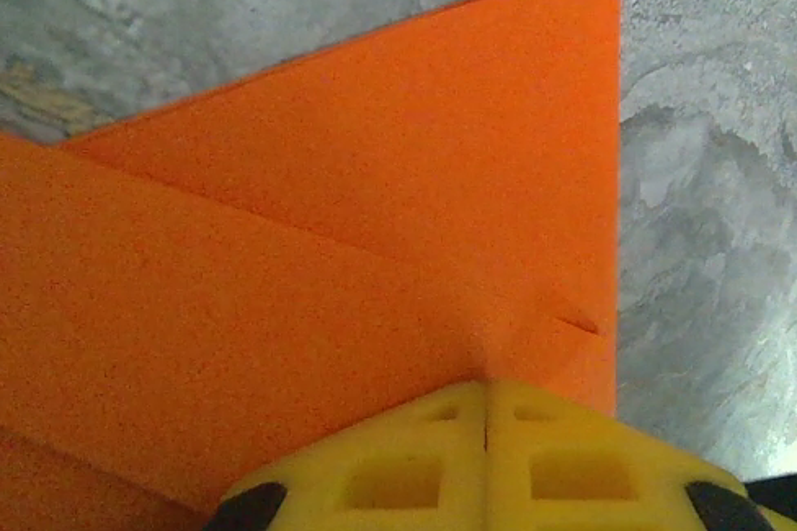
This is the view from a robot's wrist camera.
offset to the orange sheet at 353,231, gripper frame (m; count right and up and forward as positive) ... [-0.014, +0.037, -0.010]
